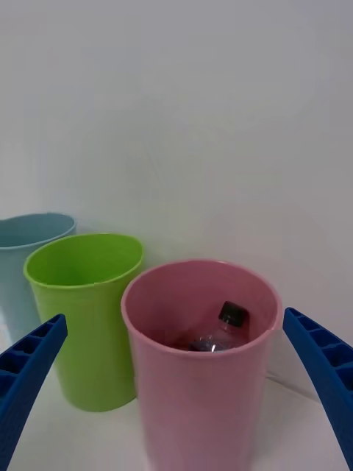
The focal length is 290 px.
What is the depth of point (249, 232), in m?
0.399
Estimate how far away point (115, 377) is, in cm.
40.7
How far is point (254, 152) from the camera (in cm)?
36.1
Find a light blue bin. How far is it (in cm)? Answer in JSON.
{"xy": [18, 305], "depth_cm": 48.2}
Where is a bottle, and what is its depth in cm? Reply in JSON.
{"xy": [232, 326], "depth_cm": 36.9}
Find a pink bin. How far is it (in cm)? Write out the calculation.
Pixel: (187, 411)
Opposite edges: (134, 365), (265, 365)
Size in pixels = 265 − 134 = 131 px
Real size ≈ 13.0 cm
Depth = focal length × real size / size in pixels = 290 × 13.0 / 131 = 28.8 cm
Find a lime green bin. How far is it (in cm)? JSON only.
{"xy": [92, 291], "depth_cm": 33.0}
